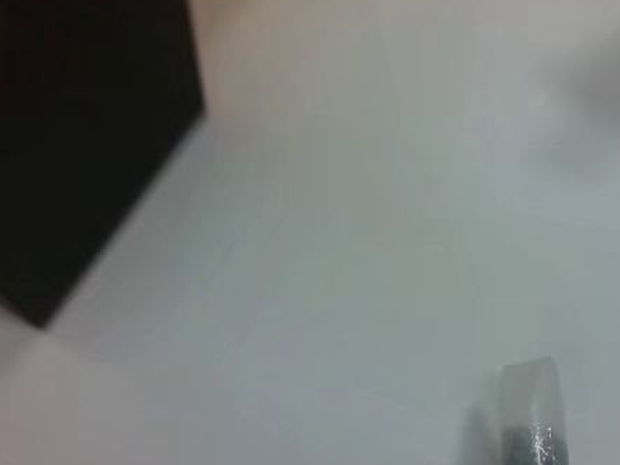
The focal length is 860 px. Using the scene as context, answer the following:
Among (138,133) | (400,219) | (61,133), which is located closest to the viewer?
(61,133)

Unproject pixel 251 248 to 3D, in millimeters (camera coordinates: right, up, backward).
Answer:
(-15, -4, -217)

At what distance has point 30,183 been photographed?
0.520 feet

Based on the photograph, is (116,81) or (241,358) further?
(241,358)

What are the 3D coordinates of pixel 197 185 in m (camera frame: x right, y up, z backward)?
(-0.029, 0.012, -0.222)

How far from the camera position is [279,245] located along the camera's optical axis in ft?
0.715

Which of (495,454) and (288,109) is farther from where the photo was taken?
(288,109)

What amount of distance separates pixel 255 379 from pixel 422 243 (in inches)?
2.17

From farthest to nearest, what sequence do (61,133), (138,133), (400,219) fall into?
(400,219), (138,133), (61,133)

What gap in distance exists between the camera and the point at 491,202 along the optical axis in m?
0.225

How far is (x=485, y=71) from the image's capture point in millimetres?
238

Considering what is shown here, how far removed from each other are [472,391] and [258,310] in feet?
0.184

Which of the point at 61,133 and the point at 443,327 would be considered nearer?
the point at 61,133

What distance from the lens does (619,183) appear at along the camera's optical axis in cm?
22.8

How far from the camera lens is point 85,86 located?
0.515 ft

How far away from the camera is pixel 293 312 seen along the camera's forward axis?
0.212m

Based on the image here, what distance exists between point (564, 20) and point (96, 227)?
14.1 cm

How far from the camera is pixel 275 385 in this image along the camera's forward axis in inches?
8.10

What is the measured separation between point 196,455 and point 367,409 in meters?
0.042

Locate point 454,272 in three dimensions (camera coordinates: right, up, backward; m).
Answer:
(0.037, -0.010, -0.218)

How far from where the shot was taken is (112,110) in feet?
0.565

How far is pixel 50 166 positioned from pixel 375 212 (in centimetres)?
8.9

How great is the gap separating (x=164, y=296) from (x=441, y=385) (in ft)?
0.235
